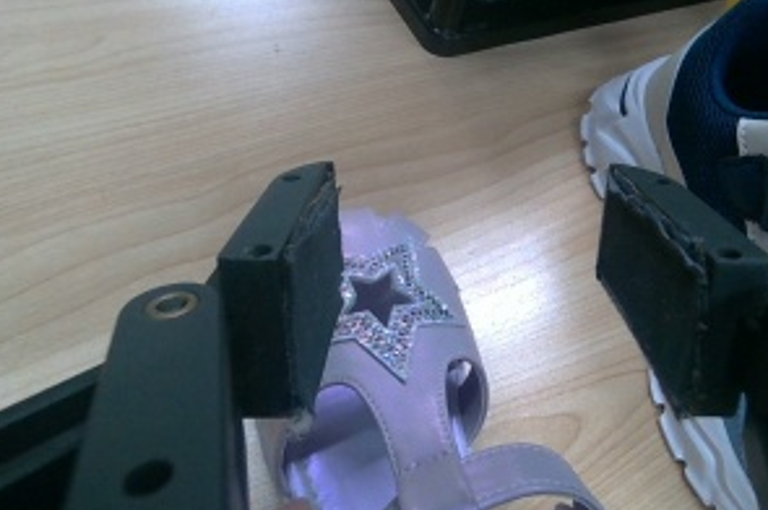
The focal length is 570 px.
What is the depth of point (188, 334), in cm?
6.8
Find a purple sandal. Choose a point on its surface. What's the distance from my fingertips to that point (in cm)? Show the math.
Where the fingertips would meet: at (486, 248), depth ≈ 11.2 cm
Purple sandal: at (399, 386), depth ≈ 14.1 cm
Forward = object depth - fingertip depth = 14.1 - 11.2 = 2.9 cm
Right of the fingertips ≈ -1.9 cm
Down from the fingertips ≈ 3.6 cm
Distance = √(forward² + right² + down²) = √(2.9² + (-1.9)² + 3.6²) = 5.0 cm
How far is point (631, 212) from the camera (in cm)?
9.7
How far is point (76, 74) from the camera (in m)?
0.241
